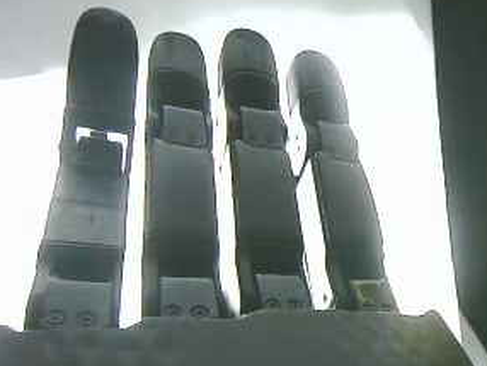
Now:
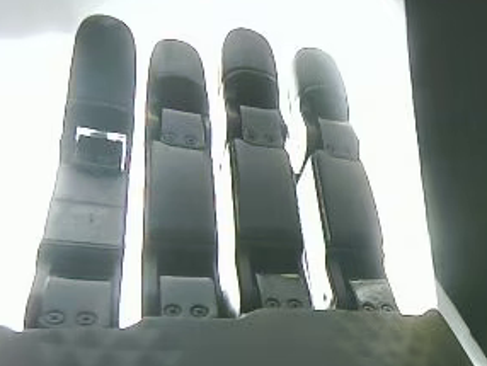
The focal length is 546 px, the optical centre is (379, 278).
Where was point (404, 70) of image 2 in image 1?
[432, 103]
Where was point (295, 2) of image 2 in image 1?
[330, 36]
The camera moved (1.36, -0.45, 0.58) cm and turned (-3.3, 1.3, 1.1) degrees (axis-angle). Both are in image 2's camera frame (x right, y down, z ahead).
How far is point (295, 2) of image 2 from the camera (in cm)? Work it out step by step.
Match in image 1: (330, 36)
Lens distortion: small
Corrected for the turn = (330, 36) rotated by (3.3, -1.3, -1.1) degrees = (311, -2)
Disparity in x = 311 − 295 = 16 px
Pixels from centre = 311 − 379 = -68 px
Depth = (focal length × move right − pixels from centre × move ahead) ÷ disparity = (546 × 1.36 − (-68) × 0.58) ÷ 16 = (742.56 − (-39.44)) ÷ 16 = 782 ÷ 16 = 48.9 cm
